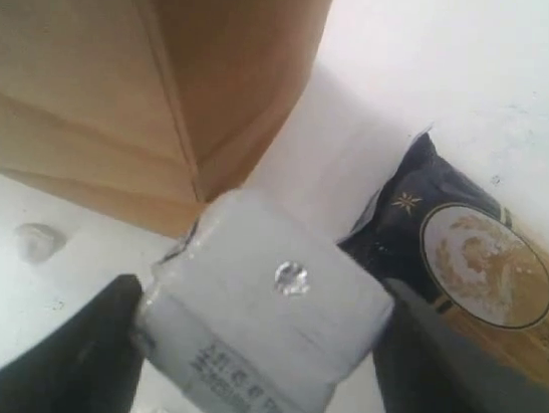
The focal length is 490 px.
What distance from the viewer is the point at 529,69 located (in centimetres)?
32.4

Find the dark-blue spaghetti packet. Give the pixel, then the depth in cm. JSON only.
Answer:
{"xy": [460, 254], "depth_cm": 26.1}

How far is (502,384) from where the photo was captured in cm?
7.8

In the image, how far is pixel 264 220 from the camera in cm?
10.6

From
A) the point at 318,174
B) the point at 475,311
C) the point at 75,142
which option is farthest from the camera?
the point at 318,174

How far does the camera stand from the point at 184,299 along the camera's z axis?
101 millimetres

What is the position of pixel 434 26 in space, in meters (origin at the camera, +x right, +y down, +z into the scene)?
(0.105, -0.119, 0.328)

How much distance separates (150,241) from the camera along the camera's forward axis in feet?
0.93

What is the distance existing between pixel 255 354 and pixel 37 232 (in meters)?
0.22

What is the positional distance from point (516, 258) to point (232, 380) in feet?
0.69

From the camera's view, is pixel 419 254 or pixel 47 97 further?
pixel 419 254

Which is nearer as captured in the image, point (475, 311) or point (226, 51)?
point (226, 51)

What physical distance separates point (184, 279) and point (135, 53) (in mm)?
46

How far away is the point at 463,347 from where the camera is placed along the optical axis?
0.294ft

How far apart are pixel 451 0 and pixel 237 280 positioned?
30.5 cm

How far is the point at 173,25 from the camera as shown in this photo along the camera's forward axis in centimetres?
8.9

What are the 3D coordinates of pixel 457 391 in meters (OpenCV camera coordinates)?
(0.028, 0.028, 0.078)

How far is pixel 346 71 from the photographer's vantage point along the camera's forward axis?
31.6 cm
